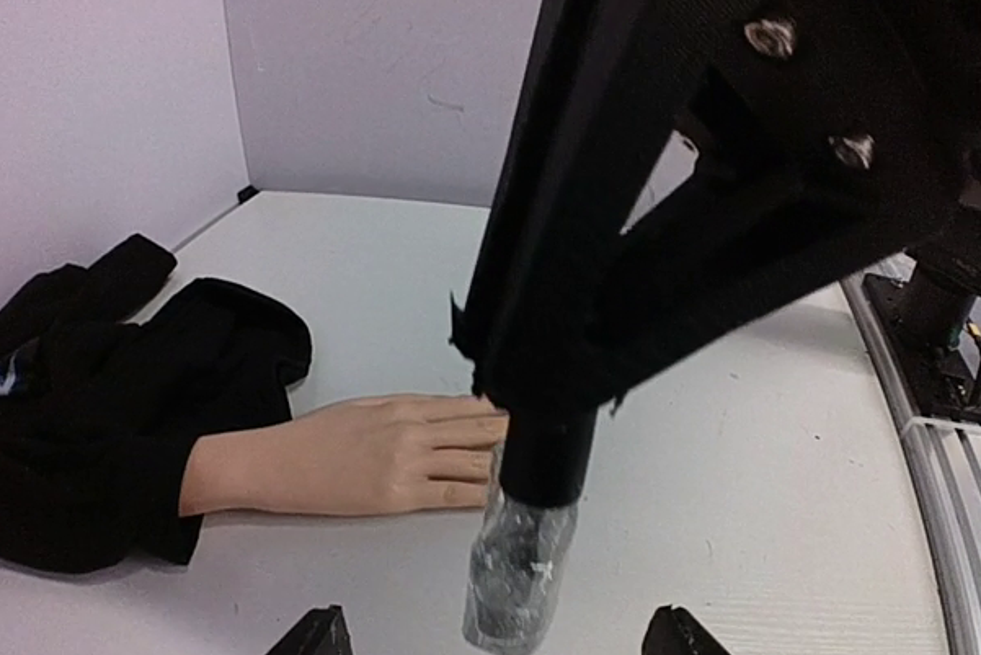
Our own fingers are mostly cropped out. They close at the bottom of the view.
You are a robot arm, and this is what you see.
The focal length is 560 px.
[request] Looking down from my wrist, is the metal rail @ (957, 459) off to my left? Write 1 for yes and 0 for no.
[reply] 0
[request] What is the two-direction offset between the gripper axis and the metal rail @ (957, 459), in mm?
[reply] It's 311 mm to the right and 104 mm down.
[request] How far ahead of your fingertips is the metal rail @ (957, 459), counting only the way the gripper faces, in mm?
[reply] 168 mm more.
